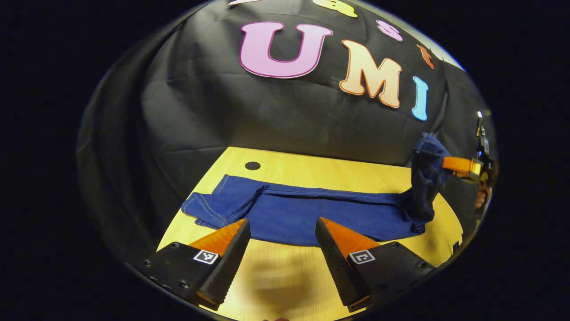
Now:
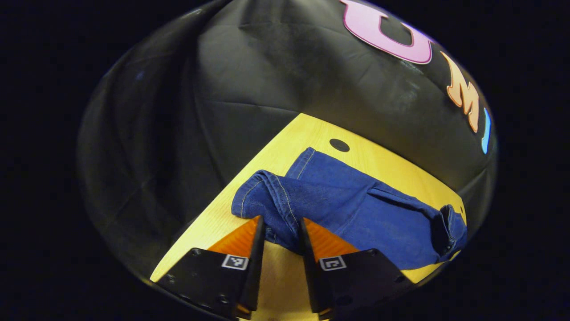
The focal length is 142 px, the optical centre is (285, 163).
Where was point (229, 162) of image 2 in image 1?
hidden
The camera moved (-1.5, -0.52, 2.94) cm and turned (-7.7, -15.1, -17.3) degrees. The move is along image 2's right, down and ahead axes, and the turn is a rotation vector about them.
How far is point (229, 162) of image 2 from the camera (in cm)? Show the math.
Match in image 1: hidden, so can't triangulate
Estimated depth: about 68.4 cm
